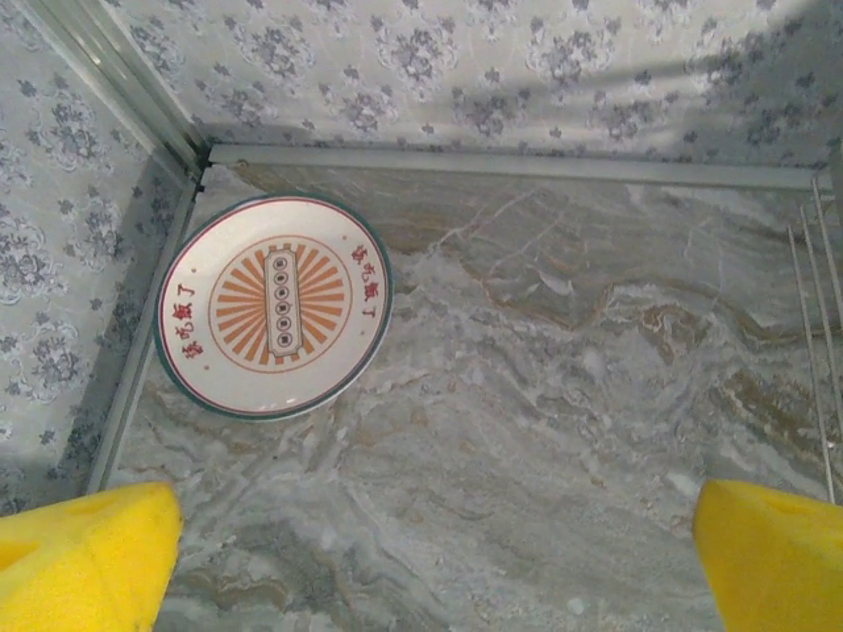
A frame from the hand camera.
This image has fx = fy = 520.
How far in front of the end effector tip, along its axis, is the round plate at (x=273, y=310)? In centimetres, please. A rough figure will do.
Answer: Approximately 32 cm.
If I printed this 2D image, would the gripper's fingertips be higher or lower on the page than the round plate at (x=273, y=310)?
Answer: In the 2D image, the gripper's fingertips appear lower than the round plate at (x=273, y=310).
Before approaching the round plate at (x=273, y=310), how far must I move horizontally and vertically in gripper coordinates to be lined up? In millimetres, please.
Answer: It's 135 mm left and 110 mm down in the gripper's frame.
